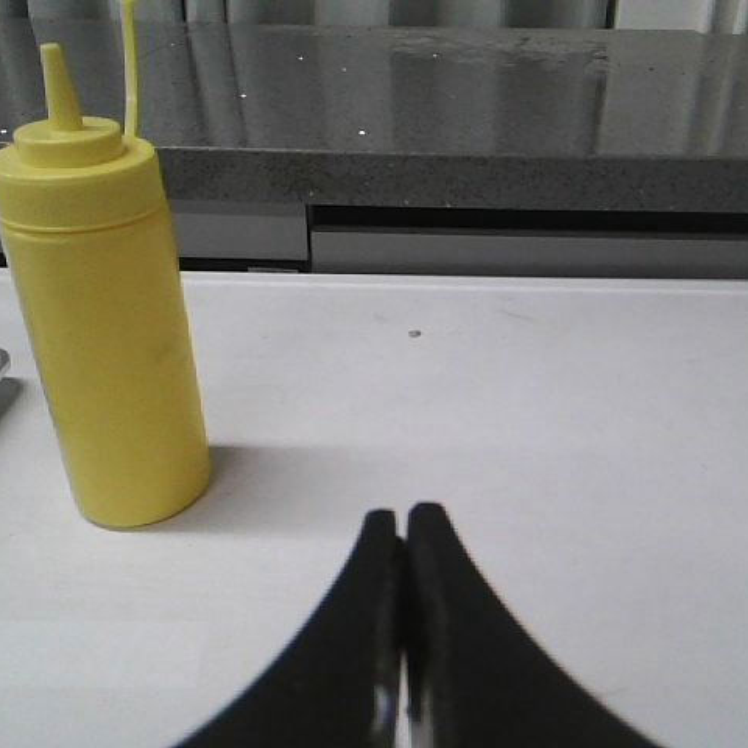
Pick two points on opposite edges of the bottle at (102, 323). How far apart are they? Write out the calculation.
Physical size ~ 19.8 cm
Opposite edges: (49, 43), (141, 524)
Apparent size = sqrt((141 - 49)**2 + (524 - 43)**2) = 490 px
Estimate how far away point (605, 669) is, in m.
0.29
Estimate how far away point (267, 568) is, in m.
0.33
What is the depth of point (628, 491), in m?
0.37
